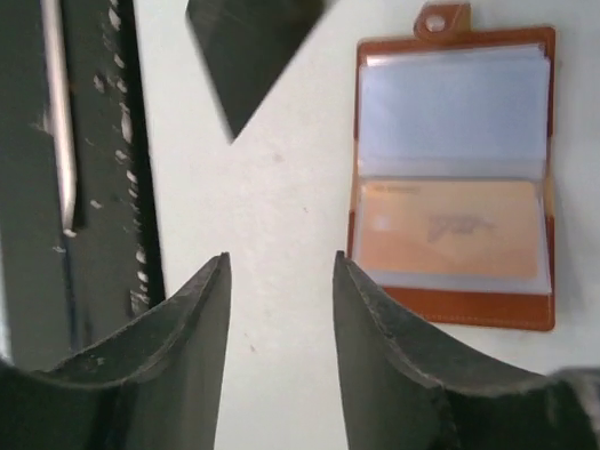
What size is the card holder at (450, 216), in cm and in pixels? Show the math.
Actual span ≈ 16.4 cm
Opposite edges: (450, 322), (452, 2)
Span in the image = sqrt((452 - 450)^2 + (322 - 2)^2) = 320 px
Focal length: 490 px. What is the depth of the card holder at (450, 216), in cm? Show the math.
Depth = focal length * actual span / span in the image = 490 * 16.4 / 320 = 25.1 cm
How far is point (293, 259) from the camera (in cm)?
29.7
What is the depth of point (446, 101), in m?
0.264
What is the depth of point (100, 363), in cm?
7.2
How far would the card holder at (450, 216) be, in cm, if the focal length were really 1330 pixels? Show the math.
Depth = focal length * actual span / span in the image = 1330 * 16.4 / 320 = 68.2 cm
